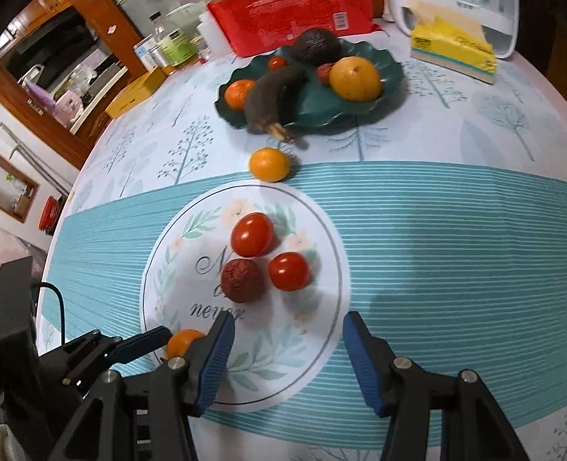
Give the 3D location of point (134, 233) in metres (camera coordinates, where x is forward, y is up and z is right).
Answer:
(0.255, 0.001, -0.182)

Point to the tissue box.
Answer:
[452,47]

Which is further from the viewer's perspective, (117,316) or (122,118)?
(122,118)

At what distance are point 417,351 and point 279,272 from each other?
0.354ft

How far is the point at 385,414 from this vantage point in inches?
2.23

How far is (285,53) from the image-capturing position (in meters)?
0.310

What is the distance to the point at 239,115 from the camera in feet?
0.845

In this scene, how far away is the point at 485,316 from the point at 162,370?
0.636 feet

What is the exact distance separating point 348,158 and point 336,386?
185 mm

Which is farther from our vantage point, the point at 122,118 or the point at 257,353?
the point at 122,118

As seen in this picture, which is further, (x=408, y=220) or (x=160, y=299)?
(x=160, y=299)

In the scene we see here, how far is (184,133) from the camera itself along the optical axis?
1.028 ft

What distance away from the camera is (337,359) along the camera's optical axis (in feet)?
0.458

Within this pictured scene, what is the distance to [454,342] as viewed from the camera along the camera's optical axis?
0.388 feet

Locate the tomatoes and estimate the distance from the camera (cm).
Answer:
[252, 234], 17.0 cm

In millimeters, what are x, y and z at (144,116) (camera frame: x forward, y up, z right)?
(424, 260, -305)

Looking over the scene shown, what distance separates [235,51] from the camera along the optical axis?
0.382m

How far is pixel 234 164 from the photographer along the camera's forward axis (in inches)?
9.65

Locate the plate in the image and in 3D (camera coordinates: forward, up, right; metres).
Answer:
(390, 77), at (0.220, 0.183, 0.121)

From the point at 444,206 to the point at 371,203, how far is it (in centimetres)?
6.2
